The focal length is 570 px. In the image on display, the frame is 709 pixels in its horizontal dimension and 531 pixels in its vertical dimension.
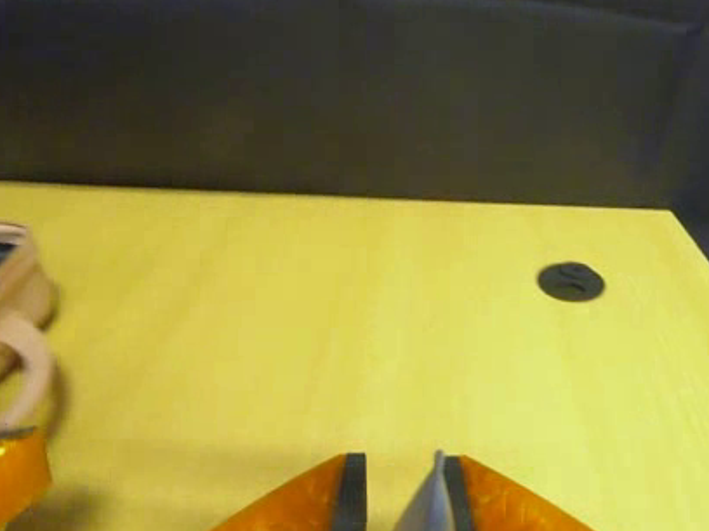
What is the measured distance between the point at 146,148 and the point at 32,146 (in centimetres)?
14.7

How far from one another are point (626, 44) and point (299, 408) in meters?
0.414

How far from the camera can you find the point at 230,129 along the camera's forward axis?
19.62 inches

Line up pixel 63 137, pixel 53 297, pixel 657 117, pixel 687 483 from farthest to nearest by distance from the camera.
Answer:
pixel 63 137, pixel 657 117, pixel 53 297, pixel 687 483

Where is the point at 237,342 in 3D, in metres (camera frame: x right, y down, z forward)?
(-0.080, 0.060, 0.372)

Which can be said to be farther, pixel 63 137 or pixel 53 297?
pixel 63 137

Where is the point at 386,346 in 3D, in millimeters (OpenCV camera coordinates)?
(21, 61, 366)

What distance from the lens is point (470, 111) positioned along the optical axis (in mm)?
466

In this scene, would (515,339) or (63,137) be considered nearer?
(515,339)

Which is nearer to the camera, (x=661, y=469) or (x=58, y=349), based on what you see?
(x=661, y=469)

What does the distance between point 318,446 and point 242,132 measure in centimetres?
33.8

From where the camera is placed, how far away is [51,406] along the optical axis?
31.0 centimetres

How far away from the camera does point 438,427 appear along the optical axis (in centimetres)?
30.0

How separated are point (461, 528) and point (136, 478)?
224mm

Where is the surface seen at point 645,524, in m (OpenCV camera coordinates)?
(0.139, 0.150, 0.223)

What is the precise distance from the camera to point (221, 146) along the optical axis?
0.513 m

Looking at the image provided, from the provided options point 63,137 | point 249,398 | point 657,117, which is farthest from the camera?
point 63,137

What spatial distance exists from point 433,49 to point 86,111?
1.117 feet

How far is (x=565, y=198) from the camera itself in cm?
52.3

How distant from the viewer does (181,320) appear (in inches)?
15.46

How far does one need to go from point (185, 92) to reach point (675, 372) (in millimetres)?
471

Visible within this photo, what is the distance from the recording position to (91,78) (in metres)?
0.460

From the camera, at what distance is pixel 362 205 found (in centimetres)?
53.9
